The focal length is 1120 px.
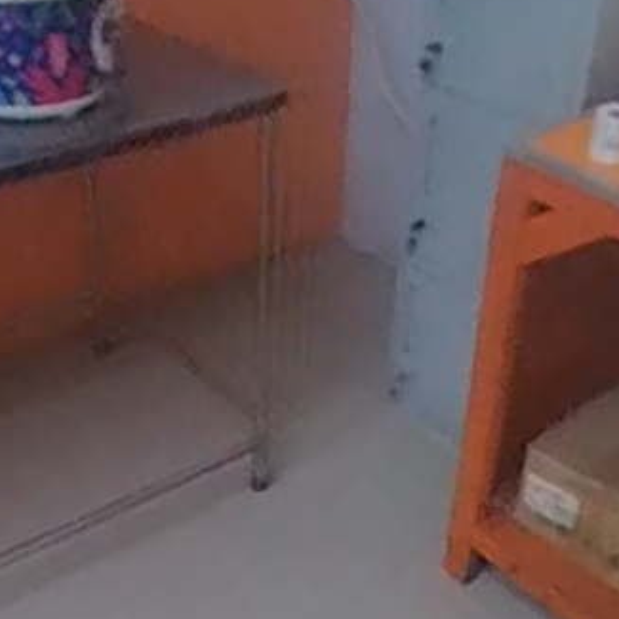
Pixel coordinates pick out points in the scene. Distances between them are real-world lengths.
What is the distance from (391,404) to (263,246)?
0.458 meters

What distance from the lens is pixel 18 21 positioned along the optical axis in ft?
5.907

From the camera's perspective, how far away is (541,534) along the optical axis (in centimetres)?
209.4

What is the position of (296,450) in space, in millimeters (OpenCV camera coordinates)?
(-30, 317, 2499)

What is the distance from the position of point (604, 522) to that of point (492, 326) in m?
0.414

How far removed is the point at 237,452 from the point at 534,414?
69.0cm

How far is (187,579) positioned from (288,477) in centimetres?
31.8

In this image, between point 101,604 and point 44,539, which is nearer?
point 44,539

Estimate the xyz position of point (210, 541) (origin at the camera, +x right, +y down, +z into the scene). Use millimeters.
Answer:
(-216, 508, 2405)

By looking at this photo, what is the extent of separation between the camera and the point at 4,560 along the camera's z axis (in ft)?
6.624

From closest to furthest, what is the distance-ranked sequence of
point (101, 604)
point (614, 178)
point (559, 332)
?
point (614, 178) → point (559, 332) → point (101, 604)

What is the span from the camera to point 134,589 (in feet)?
7.780

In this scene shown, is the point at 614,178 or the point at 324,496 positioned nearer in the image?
the point at 614,178

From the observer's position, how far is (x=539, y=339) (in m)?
1.958

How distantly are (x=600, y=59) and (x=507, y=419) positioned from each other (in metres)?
0.665

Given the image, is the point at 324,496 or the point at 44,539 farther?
the point at 324,496

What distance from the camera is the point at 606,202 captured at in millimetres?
1793

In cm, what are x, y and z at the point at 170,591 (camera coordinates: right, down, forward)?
(-30.4, 61.8, 240.0)

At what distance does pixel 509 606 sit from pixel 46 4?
1361 mm

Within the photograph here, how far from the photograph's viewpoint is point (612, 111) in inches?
68.80

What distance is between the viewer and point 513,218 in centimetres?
186.4

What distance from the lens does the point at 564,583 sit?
2059 millimetres

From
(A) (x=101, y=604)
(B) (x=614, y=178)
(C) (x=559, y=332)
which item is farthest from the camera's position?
(A) (x=101, y=604)
